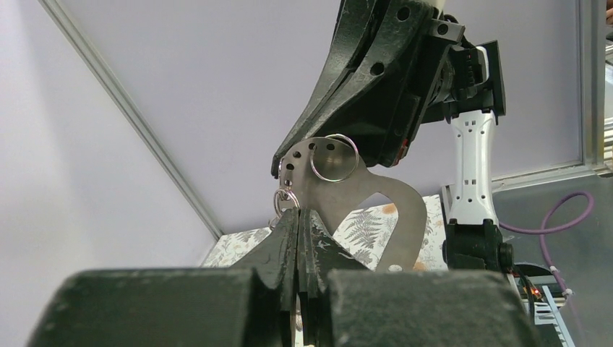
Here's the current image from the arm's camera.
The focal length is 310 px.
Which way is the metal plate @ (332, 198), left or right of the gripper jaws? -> right
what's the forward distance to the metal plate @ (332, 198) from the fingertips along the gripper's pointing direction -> around 16 millimeters
